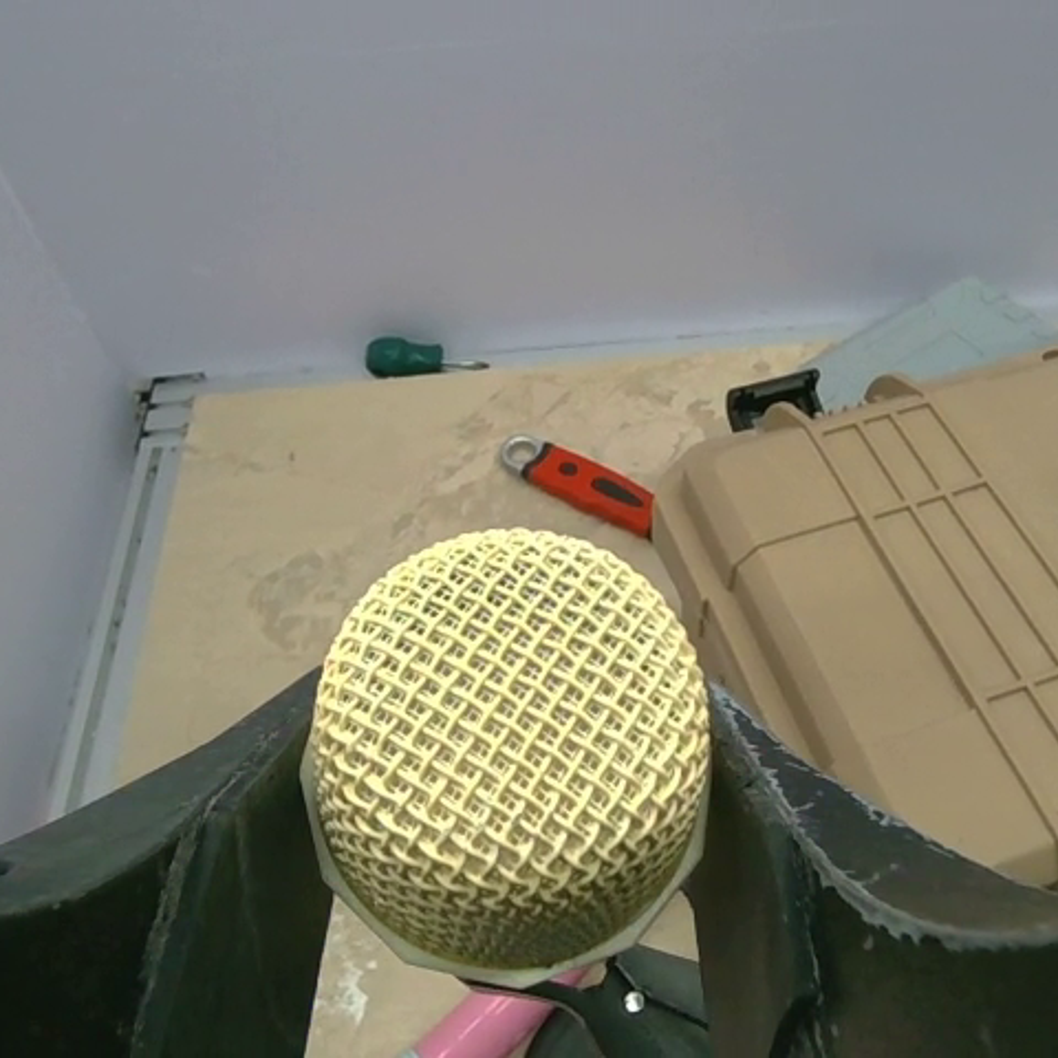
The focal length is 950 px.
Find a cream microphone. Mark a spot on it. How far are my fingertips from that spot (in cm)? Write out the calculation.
Where the fingertips would meet: pixel (518, 693), depth ≈ 14.8 cm
Cream microphone: pixel (505, 759), depth ≈ 10.7 cm
Forward = object depth - fingertip depth = 10.7 - 14.8 = -4.1 cm
Right of the fingertips ≈ 0.1 cm
Down from the fingertips ≈ 0.1 cm
Straight-line distance = sqrt(forward^2 + right^2 + down^2) = sqrt((-4.1)^2 + 0.1^2 + 0.1^2) = 4.1 cm
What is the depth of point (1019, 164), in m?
0.663
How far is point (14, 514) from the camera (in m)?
0.604
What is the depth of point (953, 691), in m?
0.335
